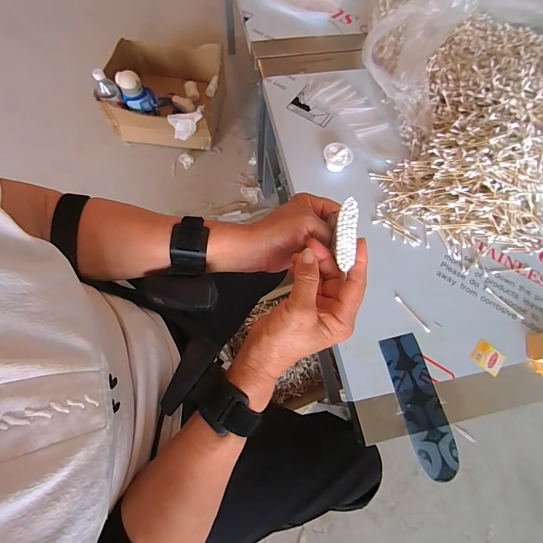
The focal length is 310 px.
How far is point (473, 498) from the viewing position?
2.634 ft

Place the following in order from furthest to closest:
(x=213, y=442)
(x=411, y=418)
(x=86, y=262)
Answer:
(x=411, y=418) → (x=86, y=262) → (x=213, y=442)

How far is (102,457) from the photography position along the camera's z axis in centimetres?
17.9

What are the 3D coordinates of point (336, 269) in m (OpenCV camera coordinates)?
(0.063, -0.002, 0.296)

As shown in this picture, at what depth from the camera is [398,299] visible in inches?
19.67

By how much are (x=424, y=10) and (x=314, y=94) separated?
24.8cm

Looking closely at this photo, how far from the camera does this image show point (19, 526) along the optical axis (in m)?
0.138

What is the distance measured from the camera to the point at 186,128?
1.027 meters

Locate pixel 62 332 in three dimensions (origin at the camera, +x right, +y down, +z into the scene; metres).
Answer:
(-0.124, 0.036, 0.182)

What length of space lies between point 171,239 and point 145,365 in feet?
0.393

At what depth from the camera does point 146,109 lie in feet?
3.400

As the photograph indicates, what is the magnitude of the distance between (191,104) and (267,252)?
1.105m

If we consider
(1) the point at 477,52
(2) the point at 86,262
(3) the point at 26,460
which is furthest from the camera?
(1) the point at 477,52

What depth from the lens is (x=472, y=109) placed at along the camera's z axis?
1.938 feet

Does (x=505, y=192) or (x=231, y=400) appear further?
(x=505, y=192)

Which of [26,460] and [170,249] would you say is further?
[170,249]

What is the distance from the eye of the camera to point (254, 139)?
116.4 centimetres

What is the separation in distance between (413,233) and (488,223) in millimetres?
135

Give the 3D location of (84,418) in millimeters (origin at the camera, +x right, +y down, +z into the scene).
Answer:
(-107, 84, 175)

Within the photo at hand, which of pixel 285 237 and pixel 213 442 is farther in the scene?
pixel 285 237

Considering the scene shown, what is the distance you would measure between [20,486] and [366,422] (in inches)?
15.69

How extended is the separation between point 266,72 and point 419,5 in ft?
1.022

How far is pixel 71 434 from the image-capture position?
0.166 m
